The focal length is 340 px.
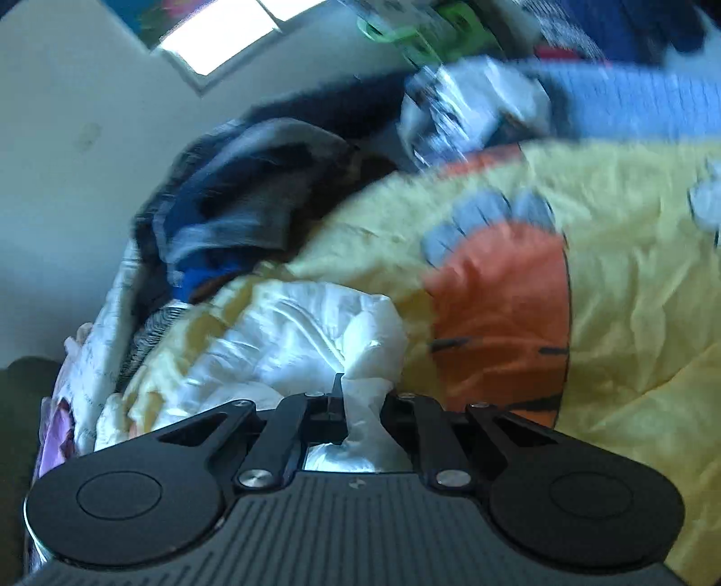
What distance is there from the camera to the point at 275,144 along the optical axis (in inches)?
12.79

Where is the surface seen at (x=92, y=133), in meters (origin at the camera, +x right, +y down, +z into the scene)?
(-1.285, -0.814, 1.085)

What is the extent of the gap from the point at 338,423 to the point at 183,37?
6.071 ft

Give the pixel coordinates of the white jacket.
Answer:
(293, 334)

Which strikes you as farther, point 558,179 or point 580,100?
point 580,100

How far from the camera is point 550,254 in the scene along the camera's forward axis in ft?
0.498

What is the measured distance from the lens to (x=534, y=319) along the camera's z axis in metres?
0.139

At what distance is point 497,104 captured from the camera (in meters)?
0.255

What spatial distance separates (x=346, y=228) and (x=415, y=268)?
3.89 inches

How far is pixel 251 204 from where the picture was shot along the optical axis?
0.288 m

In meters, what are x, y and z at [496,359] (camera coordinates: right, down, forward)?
(0.062, 0.026, 0.139)

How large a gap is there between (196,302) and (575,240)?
0.336 metres

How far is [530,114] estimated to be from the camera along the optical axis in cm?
23.8

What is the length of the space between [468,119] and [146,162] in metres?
1.613

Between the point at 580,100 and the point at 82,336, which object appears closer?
the point at 580,100

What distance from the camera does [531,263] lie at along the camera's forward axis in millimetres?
156

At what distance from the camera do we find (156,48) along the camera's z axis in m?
1.031

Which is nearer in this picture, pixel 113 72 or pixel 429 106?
pixel 429 106
